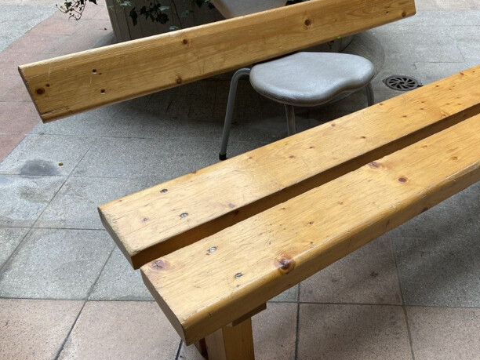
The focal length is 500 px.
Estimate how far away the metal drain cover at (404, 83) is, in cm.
355.2
